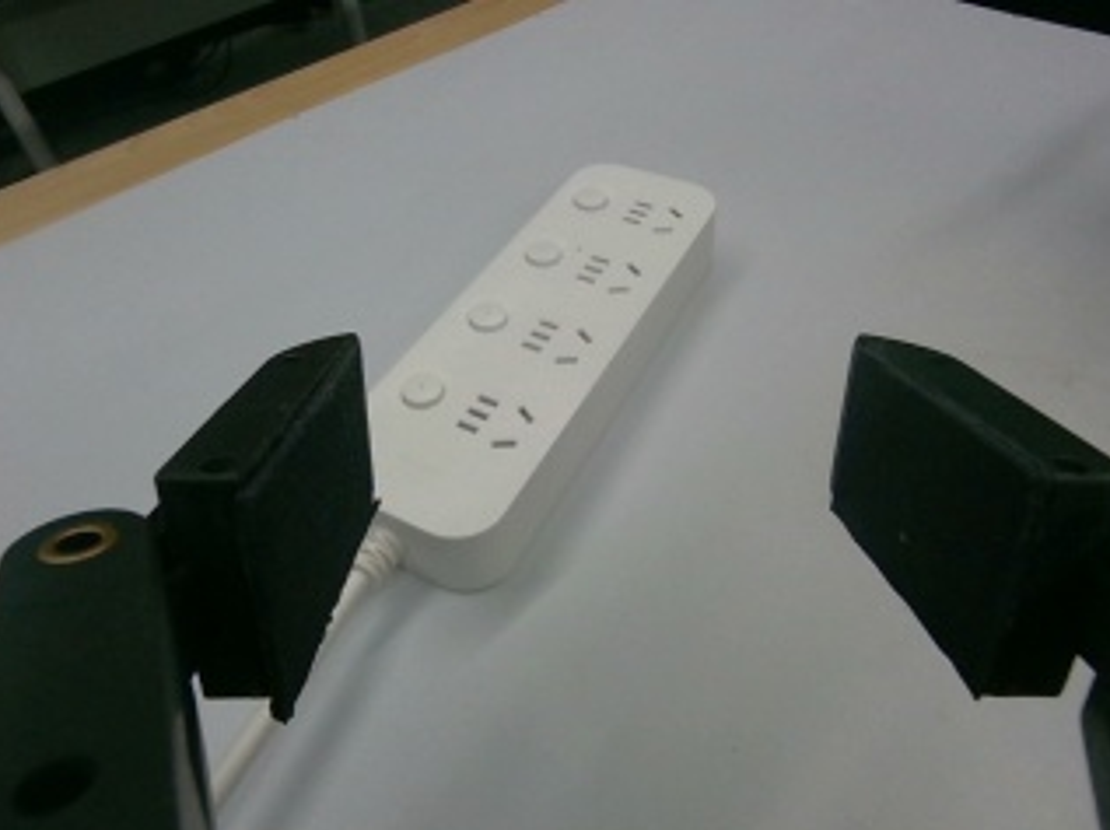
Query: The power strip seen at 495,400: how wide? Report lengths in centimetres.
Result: Approximately 7.2 centimetres.
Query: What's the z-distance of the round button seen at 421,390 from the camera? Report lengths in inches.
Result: Approximately 10.4 inches.
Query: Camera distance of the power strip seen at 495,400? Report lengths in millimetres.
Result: Approximately 260 millimetres.
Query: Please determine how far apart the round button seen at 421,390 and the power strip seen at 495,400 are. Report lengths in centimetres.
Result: Approximately 2.6 centimetres.
